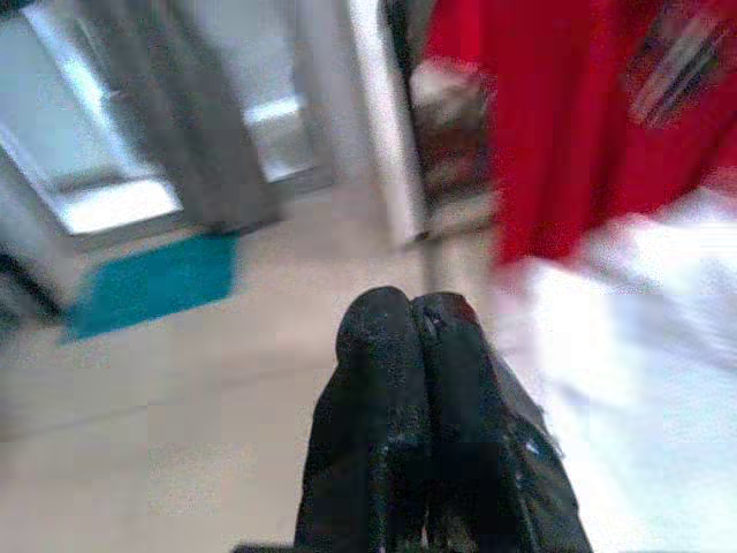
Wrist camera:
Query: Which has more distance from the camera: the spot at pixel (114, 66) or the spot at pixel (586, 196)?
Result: That would be the spot at pixel (114, 66).
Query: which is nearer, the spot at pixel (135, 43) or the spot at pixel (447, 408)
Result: The spot at pixel (447, 408) sits closer.
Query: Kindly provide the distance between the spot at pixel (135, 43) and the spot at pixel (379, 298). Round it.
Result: 116 centimeters
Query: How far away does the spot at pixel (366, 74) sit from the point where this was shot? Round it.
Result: I'd estimate 90 centimeters.
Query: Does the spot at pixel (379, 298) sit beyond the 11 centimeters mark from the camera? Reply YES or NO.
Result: NO
